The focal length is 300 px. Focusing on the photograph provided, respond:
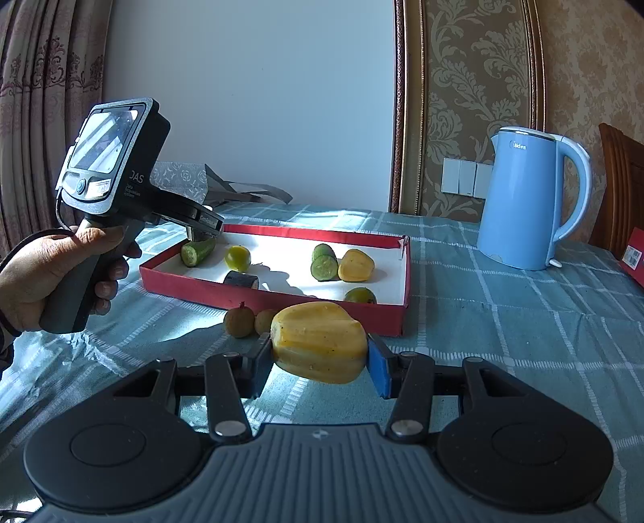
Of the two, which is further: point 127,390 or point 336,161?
point 336,161

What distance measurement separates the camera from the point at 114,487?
0.105 ft

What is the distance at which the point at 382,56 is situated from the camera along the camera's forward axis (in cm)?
65.5

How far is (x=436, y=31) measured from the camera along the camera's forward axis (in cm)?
54.4

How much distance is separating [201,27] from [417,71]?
76.6cm

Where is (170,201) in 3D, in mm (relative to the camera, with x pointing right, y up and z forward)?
(-116, 52, 212)

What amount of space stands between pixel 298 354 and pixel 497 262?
44.8cm

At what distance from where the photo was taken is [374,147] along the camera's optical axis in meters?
0.762

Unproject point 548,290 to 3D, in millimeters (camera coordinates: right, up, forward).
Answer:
(340, -34, 351)

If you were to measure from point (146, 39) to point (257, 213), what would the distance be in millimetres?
988

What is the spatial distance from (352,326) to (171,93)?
1152mm

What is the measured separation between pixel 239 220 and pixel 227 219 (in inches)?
1.14

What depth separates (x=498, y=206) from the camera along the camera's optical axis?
0.437 metres

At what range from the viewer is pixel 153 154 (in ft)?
0.603

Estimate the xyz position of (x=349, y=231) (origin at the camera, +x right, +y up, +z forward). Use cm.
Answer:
(5.7, 7.0, 56.4)

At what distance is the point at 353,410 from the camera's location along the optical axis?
7.78 inches

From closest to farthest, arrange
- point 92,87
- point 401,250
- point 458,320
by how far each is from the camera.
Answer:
1. point 458,320
2. point 401,250
3. point 92,87

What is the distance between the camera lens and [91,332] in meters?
0.248

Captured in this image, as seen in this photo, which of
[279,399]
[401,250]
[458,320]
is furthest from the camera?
[401,250]

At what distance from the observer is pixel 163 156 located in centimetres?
98.6

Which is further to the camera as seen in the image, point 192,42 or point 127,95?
point 127,95

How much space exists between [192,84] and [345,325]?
1085mm
